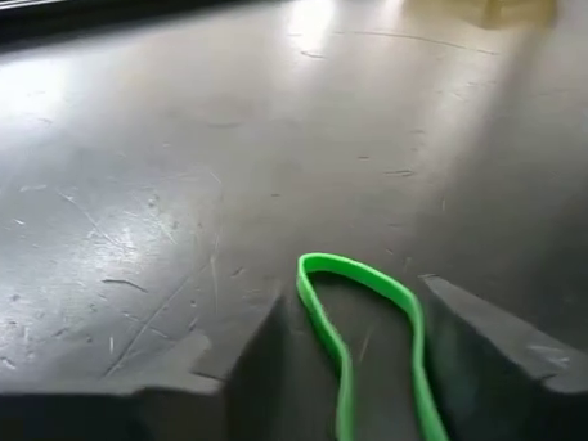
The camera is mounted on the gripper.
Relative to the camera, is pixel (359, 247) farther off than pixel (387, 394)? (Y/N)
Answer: Y.
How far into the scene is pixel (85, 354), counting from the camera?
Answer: 3.4 inches.
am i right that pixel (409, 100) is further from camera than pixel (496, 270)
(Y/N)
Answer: Y.
